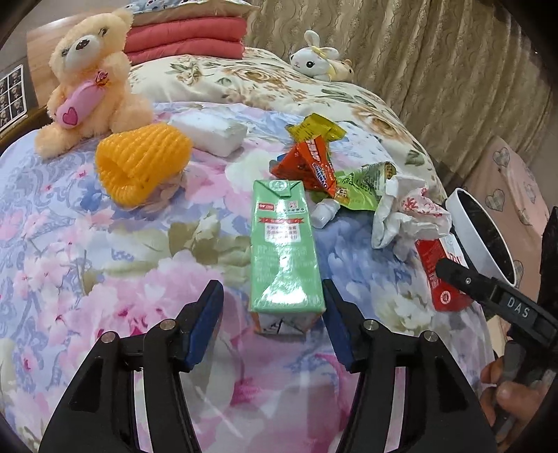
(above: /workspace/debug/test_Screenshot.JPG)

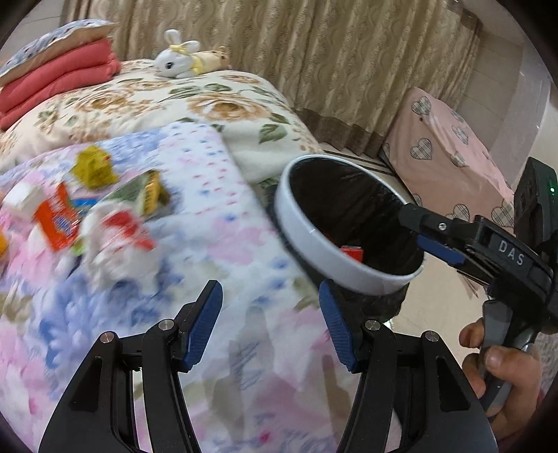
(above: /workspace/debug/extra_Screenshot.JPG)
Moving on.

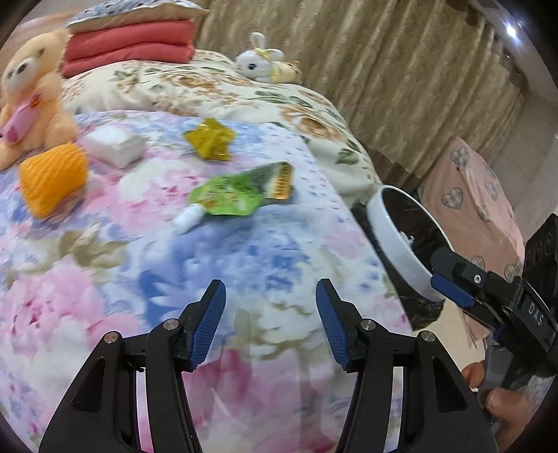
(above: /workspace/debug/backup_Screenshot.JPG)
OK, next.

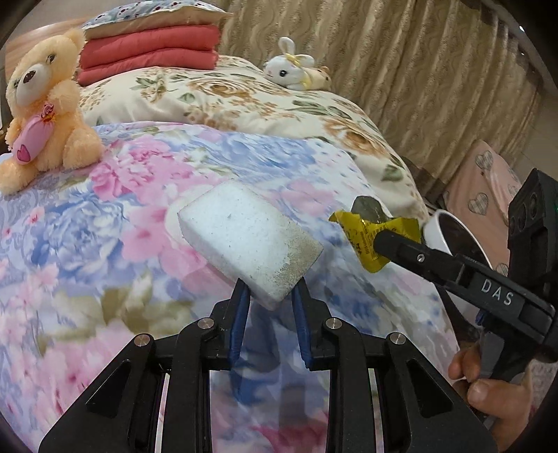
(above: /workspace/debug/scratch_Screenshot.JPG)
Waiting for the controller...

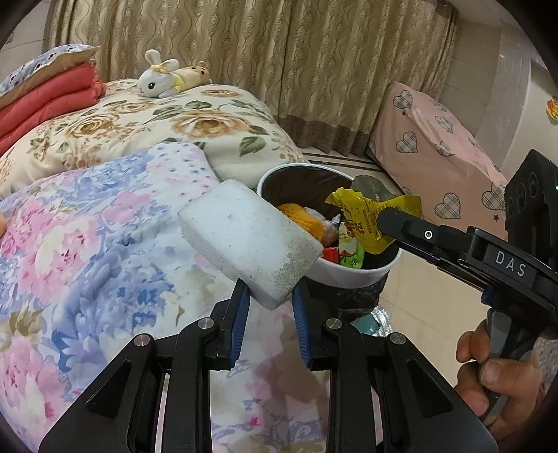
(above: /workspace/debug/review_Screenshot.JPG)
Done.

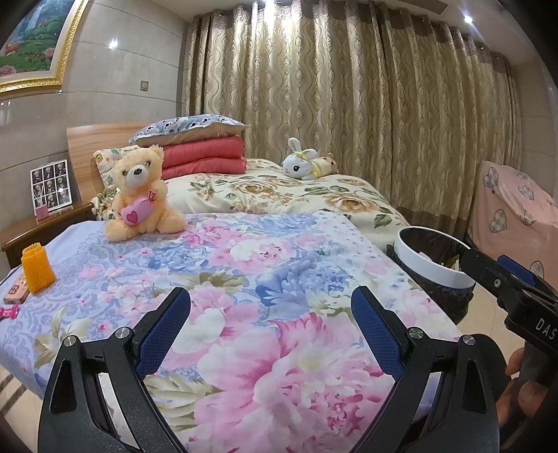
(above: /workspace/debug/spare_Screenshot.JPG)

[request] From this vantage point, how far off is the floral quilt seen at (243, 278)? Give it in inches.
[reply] 12.0 inches
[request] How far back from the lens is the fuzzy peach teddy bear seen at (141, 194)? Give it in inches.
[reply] 16.0 inches
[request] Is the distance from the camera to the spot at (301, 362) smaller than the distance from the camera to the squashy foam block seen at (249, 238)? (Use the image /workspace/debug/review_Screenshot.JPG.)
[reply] no
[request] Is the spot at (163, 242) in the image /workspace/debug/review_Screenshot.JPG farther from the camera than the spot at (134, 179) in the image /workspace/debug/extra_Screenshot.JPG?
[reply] yes
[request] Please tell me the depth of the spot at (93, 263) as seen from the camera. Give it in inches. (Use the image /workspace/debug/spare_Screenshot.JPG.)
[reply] 12.1 inches
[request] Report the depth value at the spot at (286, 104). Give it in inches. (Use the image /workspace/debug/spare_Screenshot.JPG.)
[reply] 60.6 inches
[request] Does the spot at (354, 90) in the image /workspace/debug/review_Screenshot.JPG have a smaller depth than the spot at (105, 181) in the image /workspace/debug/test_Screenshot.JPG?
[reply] no
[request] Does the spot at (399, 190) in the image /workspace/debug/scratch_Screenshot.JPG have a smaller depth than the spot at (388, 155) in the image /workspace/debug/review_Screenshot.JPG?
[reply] yes
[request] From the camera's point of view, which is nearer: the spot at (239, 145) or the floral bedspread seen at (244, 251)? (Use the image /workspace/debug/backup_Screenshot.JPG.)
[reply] the floral bedspread seen at (244, 251)
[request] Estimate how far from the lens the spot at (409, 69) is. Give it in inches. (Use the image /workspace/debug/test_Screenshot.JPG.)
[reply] 35.6 inches
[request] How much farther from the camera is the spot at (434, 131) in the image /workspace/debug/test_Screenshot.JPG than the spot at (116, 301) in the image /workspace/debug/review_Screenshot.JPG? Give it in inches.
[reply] 39.9 inches
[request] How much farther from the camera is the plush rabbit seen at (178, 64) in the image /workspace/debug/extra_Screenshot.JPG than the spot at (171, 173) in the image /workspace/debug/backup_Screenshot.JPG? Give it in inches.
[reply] 11.7 inches
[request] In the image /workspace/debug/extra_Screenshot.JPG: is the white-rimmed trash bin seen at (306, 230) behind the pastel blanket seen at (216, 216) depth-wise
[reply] no
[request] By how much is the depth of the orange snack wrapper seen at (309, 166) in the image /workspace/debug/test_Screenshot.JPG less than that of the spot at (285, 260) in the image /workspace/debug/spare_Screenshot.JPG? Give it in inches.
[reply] 6.8 inches
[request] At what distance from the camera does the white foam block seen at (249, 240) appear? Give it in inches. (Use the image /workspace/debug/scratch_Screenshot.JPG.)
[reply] 4.5 inches
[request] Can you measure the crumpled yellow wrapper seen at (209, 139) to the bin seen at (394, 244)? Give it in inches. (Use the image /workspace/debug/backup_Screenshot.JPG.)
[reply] 9.7 inches
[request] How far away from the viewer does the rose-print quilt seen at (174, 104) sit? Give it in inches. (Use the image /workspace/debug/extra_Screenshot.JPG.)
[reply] 15.0 inches
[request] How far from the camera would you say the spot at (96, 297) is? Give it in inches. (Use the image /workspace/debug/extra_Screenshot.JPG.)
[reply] 5.0 inches
